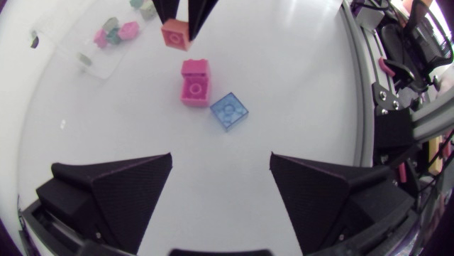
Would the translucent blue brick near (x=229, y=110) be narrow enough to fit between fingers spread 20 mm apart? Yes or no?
No
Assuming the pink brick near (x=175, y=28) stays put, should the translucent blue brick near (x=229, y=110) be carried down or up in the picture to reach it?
Up
